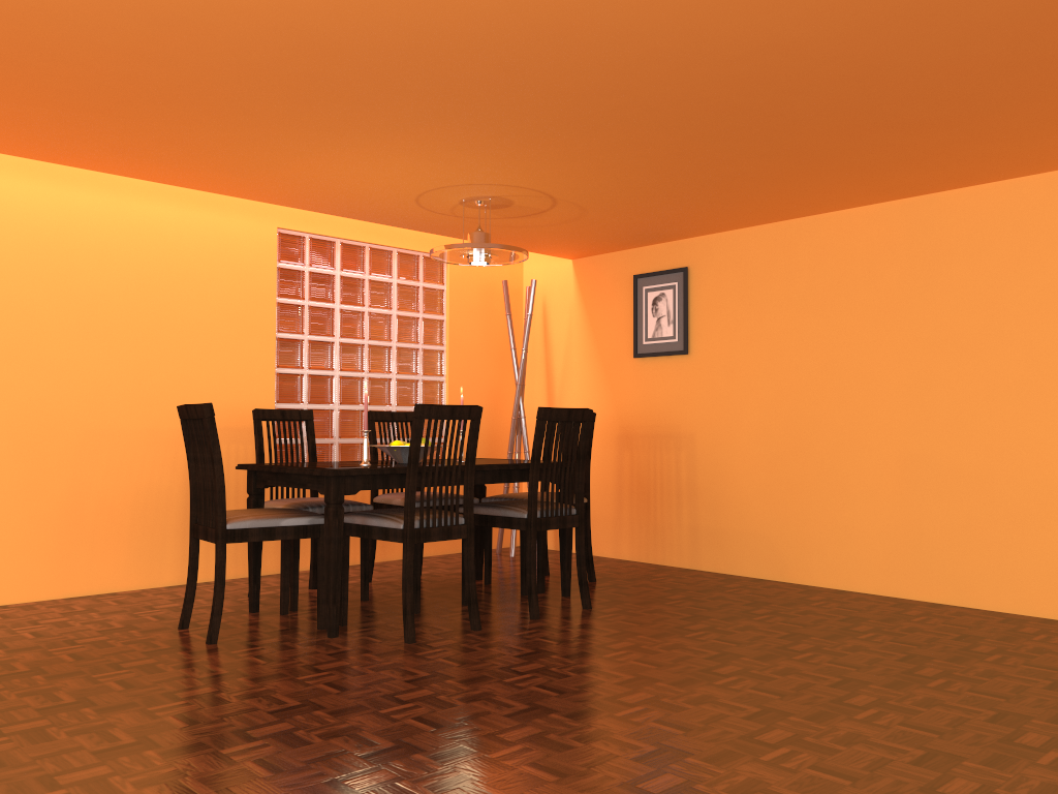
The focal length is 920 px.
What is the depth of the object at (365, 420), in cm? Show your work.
Edge pixels: (365, 387), (364, 464)
Real size ≈ 29.6 cm
Size in the image = sqrt((365 - 364)^2 + (464 - 387)^2) = 77 px
Depth = focal length * real size / size in the image = 920 * 29.6 / 77 = 353.7 cm
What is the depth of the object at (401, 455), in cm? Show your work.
Edge pixels: (373, 446), (435, 447)
Real size ≈ 25.4 cm
Size in the image = sqrt((435 - 373)^2 + (447 - 446)^2) = 62 px
Depth = focal length * real size / size in the image = 920 * 25.4 / 62 = 376.9 cm
